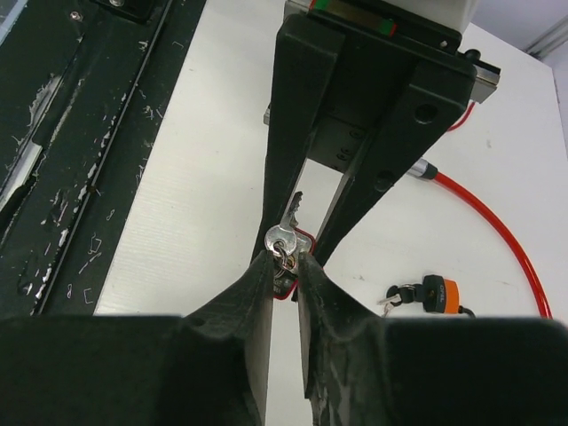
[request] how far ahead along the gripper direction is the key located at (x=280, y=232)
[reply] Around 0.6 in to go.
